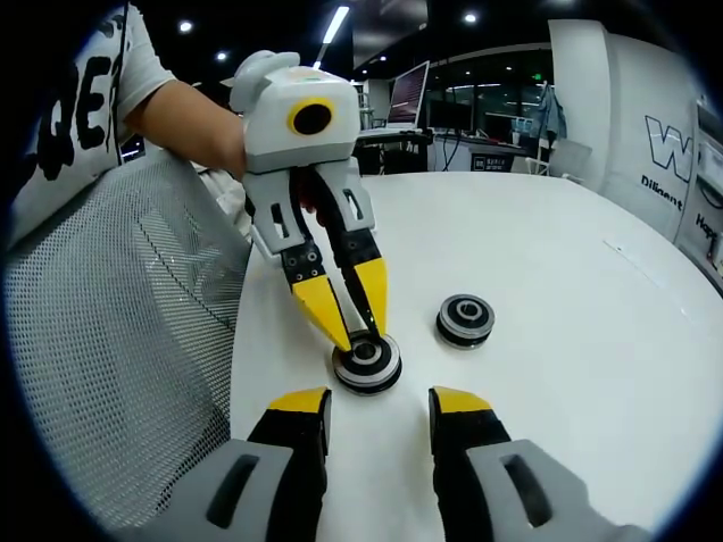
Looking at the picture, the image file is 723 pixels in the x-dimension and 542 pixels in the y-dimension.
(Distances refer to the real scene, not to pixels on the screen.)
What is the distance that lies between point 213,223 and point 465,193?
0.451 meters

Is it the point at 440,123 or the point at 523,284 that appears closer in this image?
the point at 523,284

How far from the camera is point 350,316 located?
19.2 cm

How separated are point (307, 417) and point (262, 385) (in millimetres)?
80

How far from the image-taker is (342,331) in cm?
13.2

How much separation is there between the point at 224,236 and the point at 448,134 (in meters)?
2.454

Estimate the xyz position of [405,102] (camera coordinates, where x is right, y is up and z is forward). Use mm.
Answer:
(141, 572, 660)

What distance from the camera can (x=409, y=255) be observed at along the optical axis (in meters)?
0.262

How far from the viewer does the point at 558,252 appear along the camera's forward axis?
0.246 m

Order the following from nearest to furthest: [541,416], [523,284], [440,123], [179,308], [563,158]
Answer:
[541,416] → [179,308] → [523,284] → [563,158] → [440,123]

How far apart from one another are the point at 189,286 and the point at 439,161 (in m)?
2.269

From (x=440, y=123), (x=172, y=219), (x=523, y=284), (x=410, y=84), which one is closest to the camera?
(x=172, y=219)

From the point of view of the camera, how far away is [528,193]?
1.526 feet

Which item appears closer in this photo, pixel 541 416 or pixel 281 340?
pixel 541 416

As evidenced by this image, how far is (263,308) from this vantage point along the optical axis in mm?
206

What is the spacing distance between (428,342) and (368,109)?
156.86 inches

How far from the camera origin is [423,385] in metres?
0.134

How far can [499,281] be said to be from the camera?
210 millimetres

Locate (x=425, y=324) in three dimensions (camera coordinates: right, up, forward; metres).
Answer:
(0.049, -0.041, 0.177)

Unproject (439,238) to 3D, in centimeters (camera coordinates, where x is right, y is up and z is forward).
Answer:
(9.8, 4.2, 28.9)

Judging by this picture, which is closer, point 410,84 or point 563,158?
point 410,84

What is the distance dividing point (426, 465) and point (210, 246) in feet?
0.903

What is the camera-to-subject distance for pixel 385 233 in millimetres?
309
